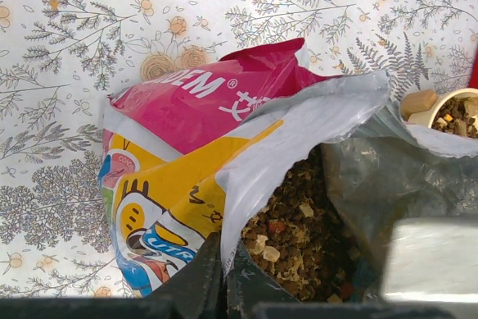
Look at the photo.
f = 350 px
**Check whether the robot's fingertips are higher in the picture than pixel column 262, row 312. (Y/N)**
Y.

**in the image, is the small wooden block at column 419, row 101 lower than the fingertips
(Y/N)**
N.

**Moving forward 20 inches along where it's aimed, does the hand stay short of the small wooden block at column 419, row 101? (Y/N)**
N

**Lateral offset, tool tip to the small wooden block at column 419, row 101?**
0.231 metres right, more or less.

